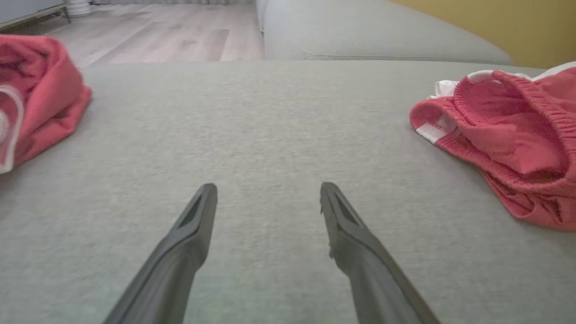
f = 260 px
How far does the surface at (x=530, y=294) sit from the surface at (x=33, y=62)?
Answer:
~14.6 inches
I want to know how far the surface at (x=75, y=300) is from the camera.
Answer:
~4.5 inches
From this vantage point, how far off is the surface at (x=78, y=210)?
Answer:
~5.8 inches
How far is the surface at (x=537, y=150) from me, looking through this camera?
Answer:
~6.2 inches
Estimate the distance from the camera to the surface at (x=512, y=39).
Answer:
~27.4 inches
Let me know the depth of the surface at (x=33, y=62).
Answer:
~7.6 inches
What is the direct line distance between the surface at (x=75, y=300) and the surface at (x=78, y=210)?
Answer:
~2.2 inches
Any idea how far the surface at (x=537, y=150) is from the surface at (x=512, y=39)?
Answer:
~29.7 inches
